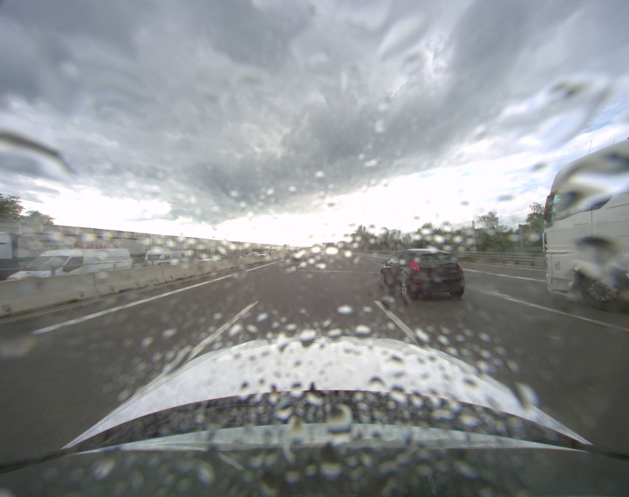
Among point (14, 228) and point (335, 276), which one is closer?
point (335, 276)

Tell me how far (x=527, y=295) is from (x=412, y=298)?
11.5 feet

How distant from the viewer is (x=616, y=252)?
16.4 feet

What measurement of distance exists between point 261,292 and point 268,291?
1.07ft

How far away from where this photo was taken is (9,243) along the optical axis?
18.6m

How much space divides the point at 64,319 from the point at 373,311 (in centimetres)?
733

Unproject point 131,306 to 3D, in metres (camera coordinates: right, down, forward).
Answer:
(-5.38, 1.68, 6.75)

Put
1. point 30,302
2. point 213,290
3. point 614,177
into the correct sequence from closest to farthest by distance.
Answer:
point 614,177, point 30,302, point 213,290

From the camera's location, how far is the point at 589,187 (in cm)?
538

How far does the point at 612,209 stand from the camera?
498 cm

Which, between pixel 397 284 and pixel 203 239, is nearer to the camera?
pixel 397 284

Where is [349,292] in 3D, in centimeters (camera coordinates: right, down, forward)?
(107, 153, 813)

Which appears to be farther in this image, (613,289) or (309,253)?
(309,253)

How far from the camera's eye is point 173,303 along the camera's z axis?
22.4 feet

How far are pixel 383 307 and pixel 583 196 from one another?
5343 millimetres

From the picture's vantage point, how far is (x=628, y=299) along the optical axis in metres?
4.82

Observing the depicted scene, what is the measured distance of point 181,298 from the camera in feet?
25.0

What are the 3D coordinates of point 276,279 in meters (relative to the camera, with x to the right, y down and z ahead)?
(-2.24, 1.67, 12.37)

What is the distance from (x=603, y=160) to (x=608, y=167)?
0.78ft

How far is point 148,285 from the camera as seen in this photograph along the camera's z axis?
983cm

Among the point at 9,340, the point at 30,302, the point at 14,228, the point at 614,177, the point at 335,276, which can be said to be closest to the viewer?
the point at 9,340

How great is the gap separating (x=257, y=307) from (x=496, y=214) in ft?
213

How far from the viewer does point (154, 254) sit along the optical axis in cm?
3099
